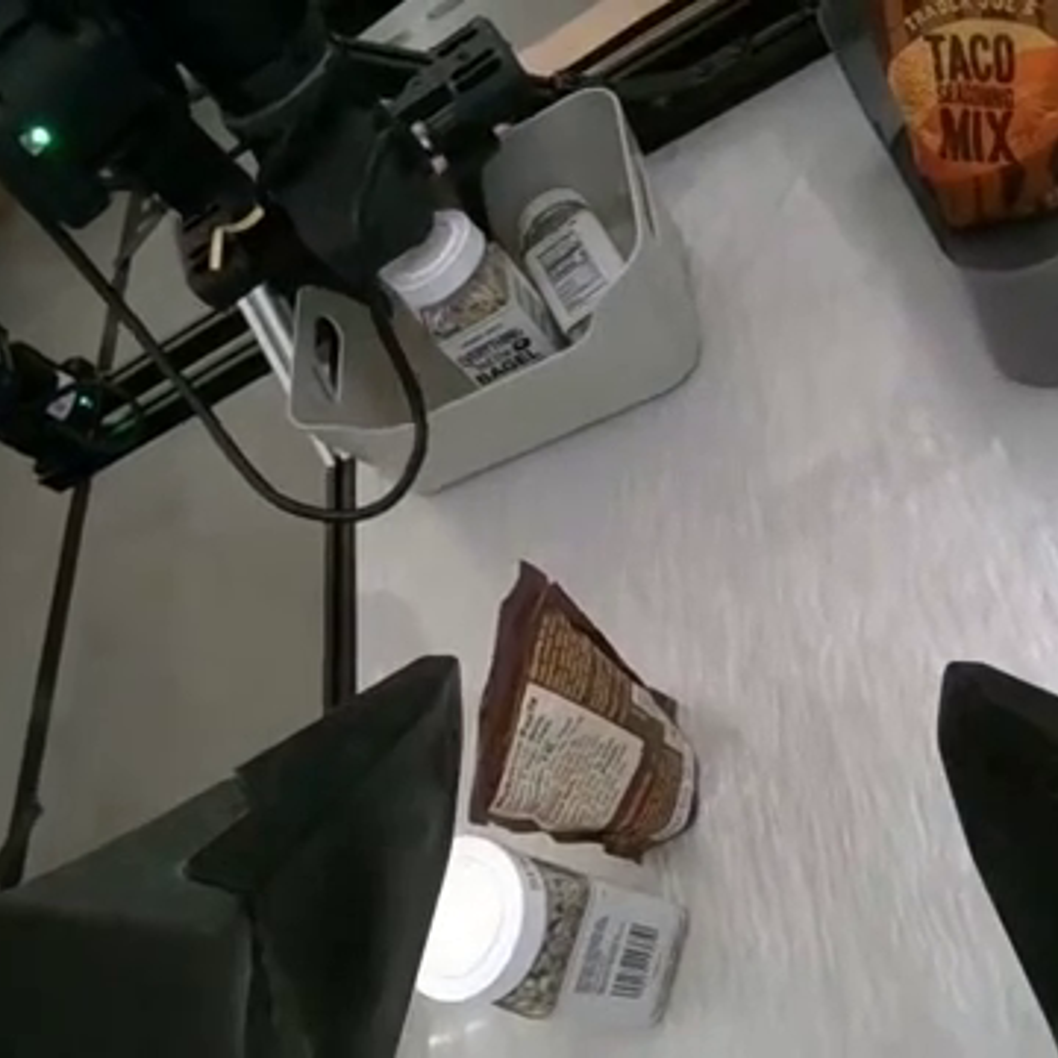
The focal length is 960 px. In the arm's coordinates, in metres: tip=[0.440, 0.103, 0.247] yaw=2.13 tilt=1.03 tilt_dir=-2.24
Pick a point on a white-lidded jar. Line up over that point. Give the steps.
White-lidded jar: pixel (533, 927)
Spot straight below the gripper: (1047, 982)
Gap right in the image ≈ -0.117 m
Gap up in the image ≈ 0.009 m
Image right, in the arm's axes = (cos(yaw), sin(yaw)) = (cos(2.13), sin(2.13)) = (-0.531, 0.848)
Image up, in the arm's axes = (-sin(yaw), cos(yaw)) = (-0.848, -0.531)
Move = gap right * image right + gap up * image up = -0.117 * (-0.531, 0.848) + 0.009 * (-0.848, -0.531) = (0.054, -0.104) m
Goal = tip + move = (0.440, 0.103) + (0.054, -0.104) = (0.494, -0.001) m
Length of the move = sqrt(0.054^2 + (-0.104)^2) = 0.117 m
Lined up before the move (within 0.02 m)? 0.117 >= 0.02, so no
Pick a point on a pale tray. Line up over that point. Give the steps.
Pale tray: pixel (650, 324)
Spot straight below the gripper: (1047, 982)
Gap right in the image ≈ -0.096 m
Gap up in the image ≈ 0.265 m
Image right, in the arm's axes = (cos(yaw), sin(yaw)) = (cos(2.13), sin(2.13)) = (-0.531, 0.848)
Image up, in the arm's axes = (-sin(yaw), cos(yaw)) = (-0.848, -0.531)
Move = gap right * image right + gap up * image up = -0.096 * (-0.531, 0.848) + 0.265 * (-0.848, -0.531) = (-0.174, -0.222) m
Goal = tip + move = (0.440, 0.103) + (-0.174, -0.222) = (0.266, -0.119) m
Length of the move = sqrt((-0.174)^2 + (-0.222)^2) = 0.282 m
Lined up before the move (within 0.02 m)? 0.282 >= 0.02, so no
